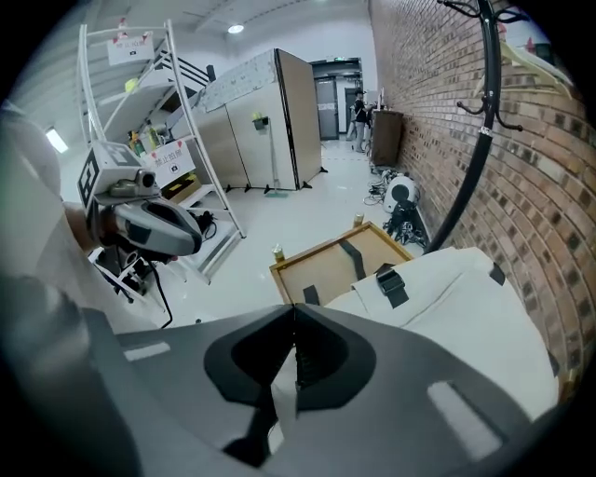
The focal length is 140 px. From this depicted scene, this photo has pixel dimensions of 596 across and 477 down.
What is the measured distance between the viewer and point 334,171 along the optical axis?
7.787 feet

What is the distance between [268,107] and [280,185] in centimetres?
106.1

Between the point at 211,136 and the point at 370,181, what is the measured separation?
2.684 metres

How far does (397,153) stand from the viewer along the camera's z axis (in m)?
1.758

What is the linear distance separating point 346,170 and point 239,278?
95.39 inches

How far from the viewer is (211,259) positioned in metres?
1.150

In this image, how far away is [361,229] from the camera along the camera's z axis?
0.356 m

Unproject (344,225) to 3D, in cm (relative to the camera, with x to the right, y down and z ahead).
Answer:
(46.7, -9.9, 134.8)

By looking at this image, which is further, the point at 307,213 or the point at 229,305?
the point at 307,213

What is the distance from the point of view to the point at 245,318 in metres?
0.077

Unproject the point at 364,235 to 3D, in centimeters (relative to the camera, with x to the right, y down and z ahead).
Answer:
(17.9, -0.2, 35.0)

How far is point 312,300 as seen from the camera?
24.4 cm

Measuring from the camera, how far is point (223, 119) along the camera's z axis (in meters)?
1.558

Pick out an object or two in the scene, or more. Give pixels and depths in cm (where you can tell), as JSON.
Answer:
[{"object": "shelf", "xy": [200, 141], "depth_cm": 76.8}, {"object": "sign", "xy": [129, 46]}]

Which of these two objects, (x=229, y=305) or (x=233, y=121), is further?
(x=233, y=121)

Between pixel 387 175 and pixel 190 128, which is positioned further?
pixel 387 175

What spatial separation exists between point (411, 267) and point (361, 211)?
1.464 meters

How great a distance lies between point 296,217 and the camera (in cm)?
154.7
